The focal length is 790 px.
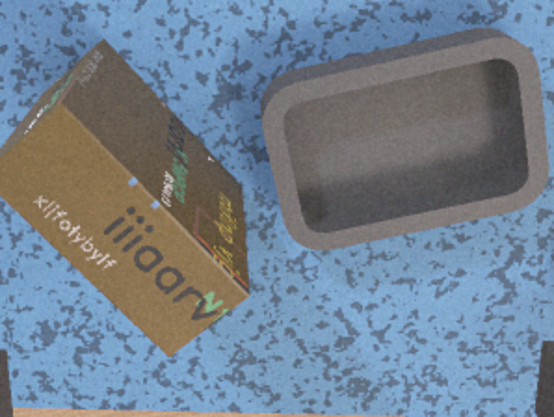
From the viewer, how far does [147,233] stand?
0.24m

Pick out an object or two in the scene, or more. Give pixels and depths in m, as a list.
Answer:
- box [129, 200]: 0.235 m
- tray [406, 138]: 0.328 m

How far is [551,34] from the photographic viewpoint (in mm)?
318

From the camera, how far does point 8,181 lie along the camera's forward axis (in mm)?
230

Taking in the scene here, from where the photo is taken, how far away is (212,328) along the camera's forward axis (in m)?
0.36

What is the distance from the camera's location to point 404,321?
1.205 ft

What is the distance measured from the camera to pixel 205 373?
372 mm
